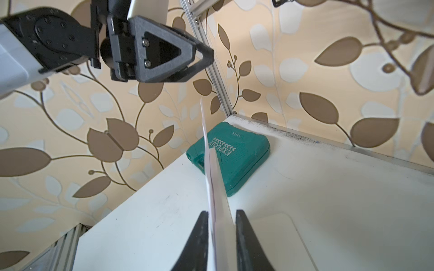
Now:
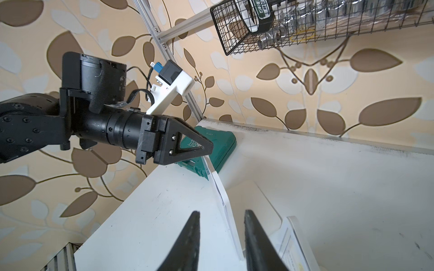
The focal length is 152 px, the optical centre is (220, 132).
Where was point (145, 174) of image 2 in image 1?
[162, 166]
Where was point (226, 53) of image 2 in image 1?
[275, 6]
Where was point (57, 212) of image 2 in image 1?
[70, 191]
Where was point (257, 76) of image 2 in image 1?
[316, 61]
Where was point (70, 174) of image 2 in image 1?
[85, 155]
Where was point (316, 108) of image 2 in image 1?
[424, 121]
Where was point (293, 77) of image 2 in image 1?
[389, 61]
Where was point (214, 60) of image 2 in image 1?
[254, 38]
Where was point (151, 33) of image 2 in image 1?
[183, 6]
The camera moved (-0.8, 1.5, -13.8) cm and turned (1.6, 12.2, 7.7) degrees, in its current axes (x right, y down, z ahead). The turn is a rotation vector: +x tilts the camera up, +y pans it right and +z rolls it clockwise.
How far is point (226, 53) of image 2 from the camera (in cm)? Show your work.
Same point in image 1: (275, 6)
Lens distortion: small, but non-square pixels can throw off triangulation
Depth by eye ≈ 34.2 cm
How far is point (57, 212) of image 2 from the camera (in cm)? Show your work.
Same point in image 1: (70, 191)
Lens distortion: small, but non-square pixels can throw off triangulation
Depth by eye ≈ 53.8 cm
